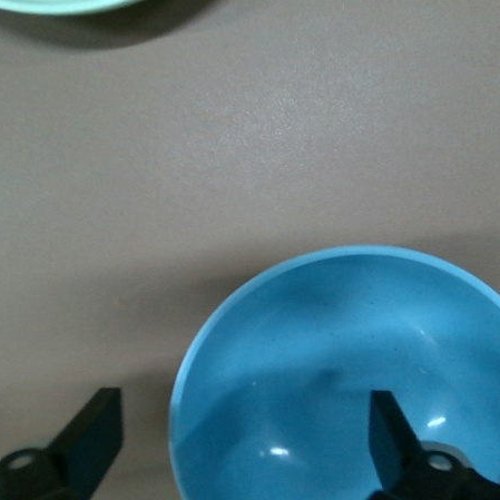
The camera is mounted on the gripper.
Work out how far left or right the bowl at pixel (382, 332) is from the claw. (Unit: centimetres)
Right by 5.8 centimetres.

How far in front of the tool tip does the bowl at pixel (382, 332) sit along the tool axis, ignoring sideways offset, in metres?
0.026 metres.

